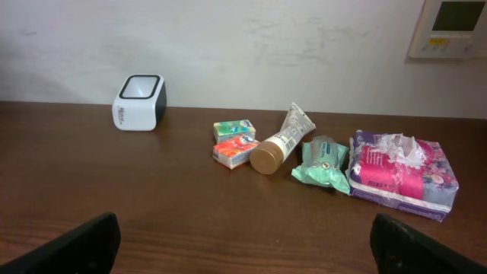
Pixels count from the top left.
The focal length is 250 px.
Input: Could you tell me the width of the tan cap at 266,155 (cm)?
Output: Approximately 5 cm.
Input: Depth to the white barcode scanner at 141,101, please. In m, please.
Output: Depth: 0.50 m.
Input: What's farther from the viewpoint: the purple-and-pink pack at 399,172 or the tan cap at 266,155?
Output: The tan cap.
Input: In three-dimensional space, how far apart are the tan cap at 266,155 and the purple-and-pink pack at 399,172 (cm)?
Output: Around 18 cm.
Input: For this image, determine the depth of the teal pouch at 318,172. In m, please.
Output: It's 0.35 m away.
